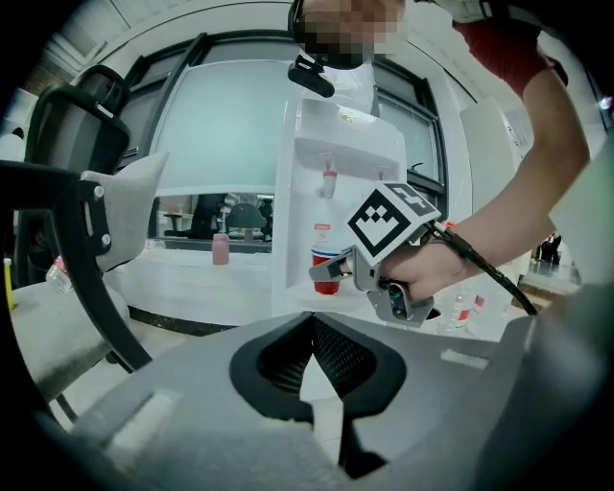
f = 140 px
From the viewpoint, point (228, 226) is farther than point (291, 273) by approximately 25 inches.
In camera coordinates, the cup at (325, 287) has a depth of 10 inches.
The z-distance from the camera to point (218, 162) is 30 inches.
By my estimate, point (360, 175) is 12 inches from the camera.
Of point (249, 251) and point (336, 206), the shallower in depth is point (336, 206).
Point (263, 159) sits 33 inches from the camera.
